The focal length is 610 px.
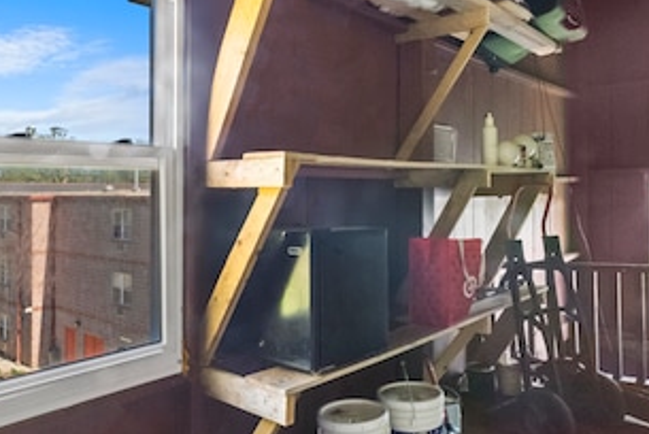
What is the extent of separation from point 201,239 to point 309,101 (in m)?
0.79

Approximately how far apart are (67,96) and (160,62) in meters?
0.34

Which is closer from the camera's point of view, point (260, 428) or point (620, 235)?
point (260, 428)

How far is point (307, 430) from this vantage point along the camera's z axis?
2.66 meters

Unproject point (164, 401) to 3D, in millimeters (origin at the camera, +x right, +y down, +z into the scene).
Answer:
(-528, 598, 2020)

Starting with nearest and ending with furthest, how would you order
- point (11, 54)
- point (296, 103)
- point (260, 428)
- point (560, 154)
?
point (11, 54), point (260, 428), point (296, 103), point (560, 154)

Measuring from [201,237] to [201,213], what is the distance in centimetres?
8

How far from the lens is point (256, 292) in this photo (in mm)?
2222

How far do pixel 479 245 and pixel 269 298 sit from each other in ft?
3.71

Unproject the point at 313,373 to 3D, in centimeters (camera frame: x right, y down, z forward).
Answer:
(-4, 50, 200)

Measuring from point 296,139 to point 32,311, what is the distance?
1.18 m

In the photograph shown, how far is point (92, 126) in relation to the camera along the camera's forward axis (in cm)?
179

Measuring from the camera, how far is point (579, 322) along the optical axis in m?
3.38

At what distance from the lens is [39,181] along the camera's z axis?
172 centimetres

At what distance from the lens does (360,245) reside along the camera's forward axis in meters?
2.14

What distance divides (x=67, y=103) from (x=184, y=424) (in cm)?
111

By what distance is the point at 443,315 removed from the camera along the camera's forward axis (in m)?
2.67

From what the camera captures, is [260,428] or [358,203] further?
[358,203]

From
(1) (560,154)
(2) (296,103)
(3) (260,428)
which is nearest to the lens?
(3) (260,428)

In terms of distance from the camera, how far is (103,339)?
76.5 inches

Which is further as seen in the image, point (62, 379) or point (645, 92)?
point (645, 92)

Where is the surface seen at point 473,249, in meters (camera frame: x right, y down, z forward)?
(0.66, 0.14, 2.79)

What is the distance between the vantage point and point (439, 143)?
9.96 feet
